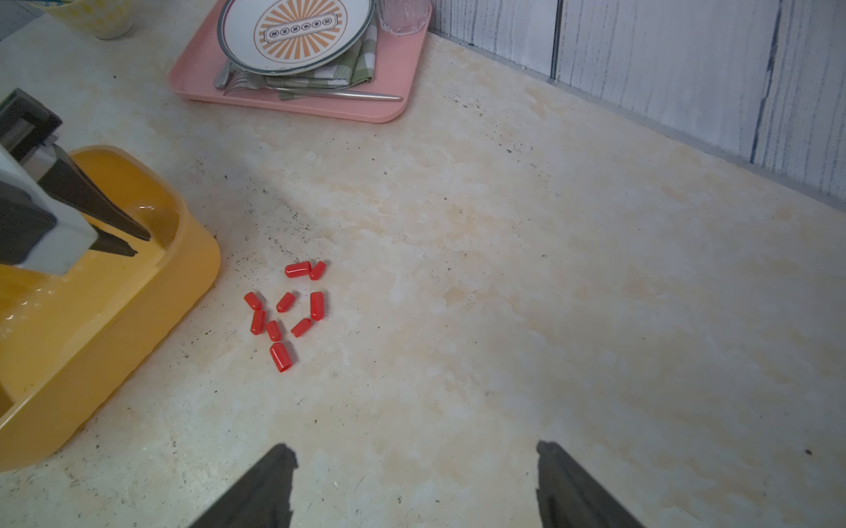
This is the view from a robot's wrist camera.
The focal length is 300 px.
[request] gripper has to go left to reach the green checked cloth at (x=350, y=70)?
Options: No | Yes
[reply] Yes
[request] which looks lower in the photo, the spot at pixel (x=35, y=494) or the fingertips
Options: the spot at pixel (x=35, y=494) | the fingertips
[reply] the spot at pixel (x=35, y=494)
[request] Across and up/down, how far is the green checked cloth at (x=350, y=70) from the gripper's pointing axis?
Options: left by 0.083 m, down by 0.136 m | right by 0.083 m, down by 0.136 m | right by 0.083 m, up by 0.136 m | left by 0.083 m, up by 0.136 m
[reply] left by 0.083 m, up by 0.136 m
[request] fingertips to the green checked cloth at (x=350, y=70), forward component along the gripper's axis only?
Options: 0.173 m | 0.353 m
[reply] 0.353 m
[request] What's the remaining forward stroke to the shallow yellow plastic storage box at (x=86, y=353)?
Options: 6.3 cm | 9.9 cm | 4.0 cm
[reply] 9.9 cm
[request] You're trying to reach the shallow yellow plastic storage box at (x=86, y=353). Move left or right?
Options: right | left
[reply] left
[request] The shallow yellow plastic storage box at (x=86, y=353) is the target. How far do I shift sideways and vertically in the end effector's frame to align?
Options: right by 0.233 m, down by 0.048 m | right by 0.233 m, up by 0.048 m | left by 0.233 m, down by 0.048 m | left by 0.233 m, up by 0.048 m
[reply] left by 0.233 m, down by 0.048 m
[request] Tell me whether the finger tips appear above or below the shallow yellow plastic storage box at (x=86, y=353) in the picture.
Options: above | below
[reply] below
